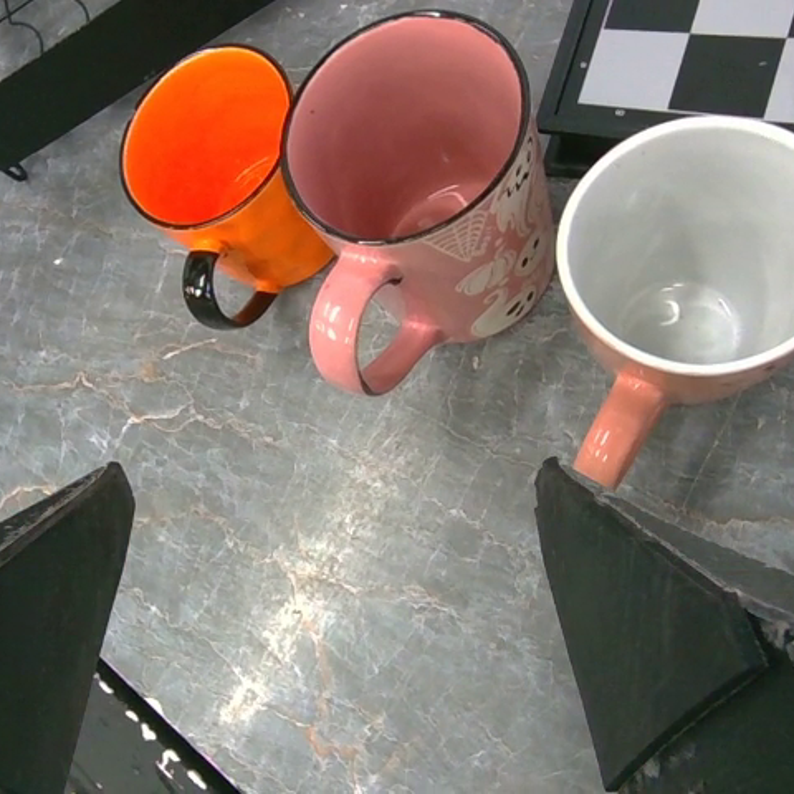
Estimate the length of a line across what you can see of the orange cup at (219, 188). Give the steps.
Physical size ≈ 12.2 cm
Edges: (187, 59), (253, 322)
Apparent size = √((253 − 187)² + (322 − 59)²) = 271 px
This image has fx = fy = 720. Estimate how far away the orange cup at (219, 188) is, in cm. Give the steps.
Depth = focal length × physical size / apparent size = 720 × 12.2 / 271 = 32.4 cm
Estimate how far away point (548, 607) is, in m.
0.297
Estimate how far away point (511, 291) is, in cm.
28.9
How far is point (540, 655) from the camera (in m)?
0.294
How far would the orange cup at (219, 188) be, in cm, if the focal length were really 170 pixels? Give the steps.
Depth = focal length × physical size / apparent size = 170 × 12.2 / 271 = 7.7 cm
